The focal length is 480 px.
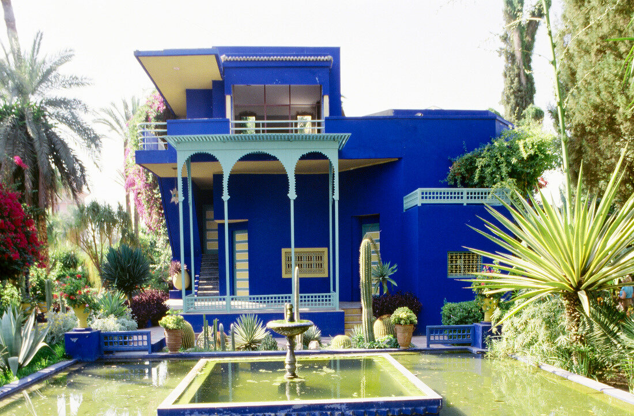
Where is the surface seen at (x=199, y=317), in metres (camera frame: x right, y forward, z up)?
(-2.83, 11.56, -2.63)

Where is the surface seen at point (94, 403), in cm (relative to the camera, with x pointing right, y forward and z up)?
(-288, 619, -252)

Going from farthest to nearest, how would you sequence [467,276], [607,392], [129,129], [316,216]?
[129,129]
[316,216]
[467,276]
[607,392]

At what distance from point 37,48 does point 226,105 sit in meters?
7.20

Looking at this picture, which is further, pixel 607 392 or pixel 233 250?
pixel 233 250

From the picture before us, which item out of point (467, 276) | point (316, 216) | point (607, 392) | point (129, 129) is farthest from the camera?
point (129, 129)

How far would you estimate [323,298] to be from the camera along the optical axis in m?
12.8

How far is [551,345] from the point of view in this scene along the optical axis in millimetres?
7188

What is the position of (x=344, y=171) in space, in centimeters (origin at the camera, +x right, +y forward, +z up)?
(85, 1493, 115)

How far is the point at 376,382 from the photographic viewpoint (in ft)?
21.6

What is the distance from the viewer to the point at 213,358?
8711mm

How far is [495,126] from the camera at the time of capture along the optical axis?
1308cm

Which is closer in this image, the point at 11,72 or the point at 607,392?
the point at 607,392

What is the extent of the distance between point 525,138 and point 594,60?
93.9 inches

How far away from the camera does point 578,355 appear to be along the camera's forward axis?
686cm

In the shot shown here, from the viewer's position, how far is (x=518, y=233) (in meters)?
6.81

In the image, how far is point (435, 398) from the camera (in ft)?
17.8

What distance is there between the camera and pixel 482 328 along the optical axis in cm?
925

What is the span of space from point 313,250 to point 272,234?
1.33 m

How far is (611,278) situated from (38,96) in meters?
17.2

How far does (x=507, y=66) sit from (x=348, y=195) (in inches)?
491

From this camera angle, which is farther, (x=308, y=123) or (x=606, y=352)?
(x=308, y=123)

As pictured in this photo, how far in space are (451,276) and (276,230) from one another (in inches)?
214
